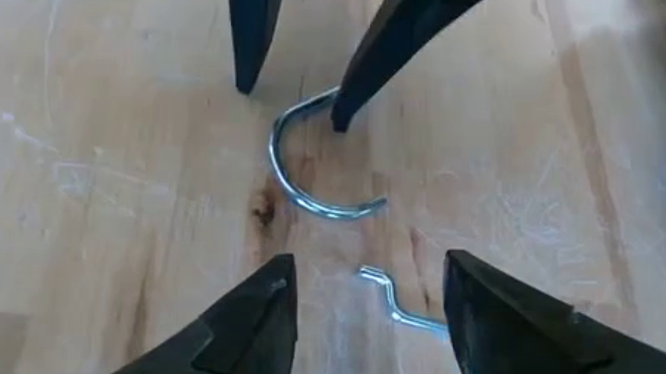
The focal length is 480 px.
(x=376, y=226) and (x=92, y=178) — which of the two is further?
(x=376, y=226)

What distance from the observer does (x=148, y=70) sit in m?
0.138

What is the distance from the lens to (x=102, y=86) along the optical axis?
130 millimetres

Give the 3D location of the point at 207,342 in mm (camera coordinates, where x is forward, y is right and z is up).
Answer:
(65, -17, -21)

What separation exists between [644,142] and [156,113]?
20.4 cm

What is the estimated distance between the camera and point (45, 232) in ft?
0.352

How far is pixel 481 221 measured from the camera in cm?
15.7

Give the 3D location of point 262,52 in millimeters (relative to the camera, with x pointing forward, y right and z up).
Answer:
(133, -20, 37)

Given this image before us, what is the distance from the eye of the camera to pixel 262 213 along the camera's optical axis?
0.129 metres

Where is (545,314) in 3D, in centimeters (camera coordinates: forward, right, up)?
(7.3, 3.2, -2.0)

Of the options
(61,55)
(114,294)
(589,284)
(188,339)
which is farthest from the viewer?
(589,284)

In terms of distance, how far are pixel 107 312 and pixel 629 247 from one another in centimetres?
17.6

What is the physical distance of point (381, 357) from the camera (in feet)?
0.402

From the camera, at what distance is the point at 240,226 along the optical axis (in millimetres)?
125

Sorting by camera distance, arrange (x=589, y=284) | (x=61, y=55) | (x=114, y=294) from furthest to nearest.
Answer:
(x=589, y=284), (x=61, y=55), (x=114, y=294)

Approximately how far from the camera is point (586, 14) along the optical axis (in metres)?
0.251

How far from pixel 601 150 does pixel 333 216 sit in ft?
0.426

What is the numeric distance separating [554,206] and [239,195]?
0.114 m

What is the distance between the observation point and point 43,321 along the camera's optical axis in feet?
0.324

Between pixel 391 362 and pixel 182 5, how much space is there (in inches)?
4.97

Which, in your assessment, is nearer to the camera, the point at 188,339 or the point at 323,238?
the point at 188,339

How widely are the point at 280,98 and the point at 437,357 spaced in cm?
8.9

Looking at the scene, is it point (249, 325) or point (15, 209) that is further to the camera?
point (15, 209)
